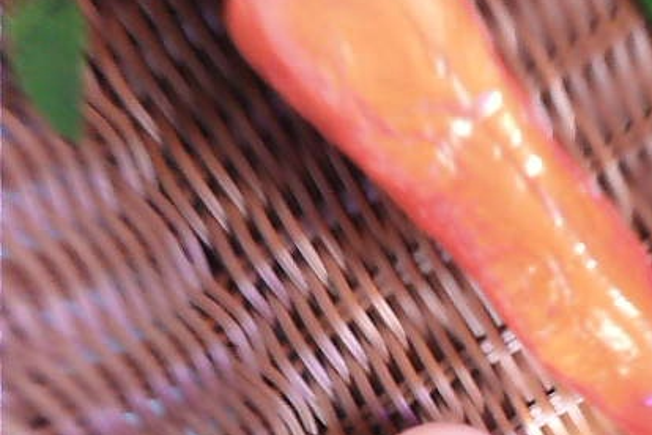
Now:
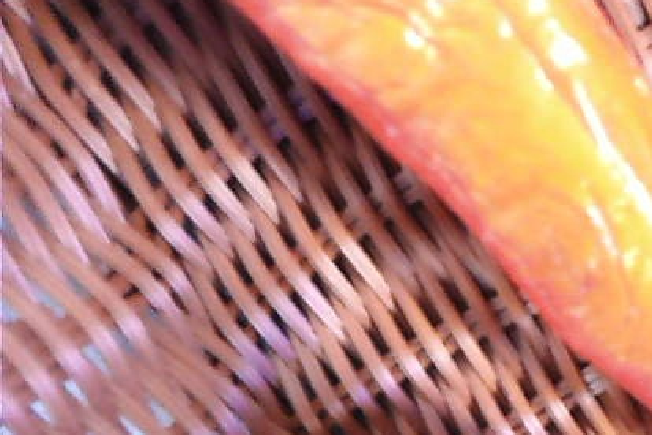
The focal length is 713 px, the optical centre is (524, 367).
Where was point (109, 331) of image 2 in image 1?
[203, 355]
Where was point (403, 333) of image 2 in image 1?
[415, 366]
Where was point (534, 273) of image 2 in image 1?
[515, 306]
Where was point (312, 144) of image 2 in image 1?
[356, 229]
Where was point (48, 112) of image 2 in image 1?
[166, 203]
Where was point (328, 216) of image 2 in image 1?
[364, 280]
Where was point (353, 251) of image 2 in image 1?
[381, 305]
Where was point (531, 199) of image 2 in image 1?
[512, 256]
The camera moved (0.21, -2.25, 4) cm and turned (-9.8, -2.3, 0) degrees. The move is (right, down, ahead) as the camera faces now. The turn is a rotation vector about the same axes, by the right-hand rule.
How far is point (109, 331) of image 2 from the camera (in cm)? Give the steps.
In image 1: (203, 355)
Lens distortion: small
Corrected for the turn = (203, 355) rotated by (9.8, 2.3, 0) degrees = (232, 233)
Disparity in x = 232 - 109 = 123 px
Pixels from centre = 232 - 524 = -292 px
Depth = (focal length * move right - pixels from centre * move ahead) / disparity = (713 * 0.21 - (-292) * 4) / 123 = (149.73 - (-1168)) / 123 = 1317.73 / 123 = 10.7 cm
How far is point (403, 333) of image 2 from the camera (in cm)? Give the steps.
In image 1: (415, 366)
Lens distortion: small
Corrected for the turn = (415, 366) rotated by (9.8, 2.3, 0) degrees = (443, 243)
Disparity in y = 243 - 333 = -90 px
Pixels from centre = 243 - 367 = -124 px
Depth = (focal length * move down - pixels from centre * move ahead) / disparity = (713 * (-2.25) - (-124) * 4) / (-90) = (-1604.25 - (-496)) / (-90) = -1108.25 / (-90) = 12.3 cm
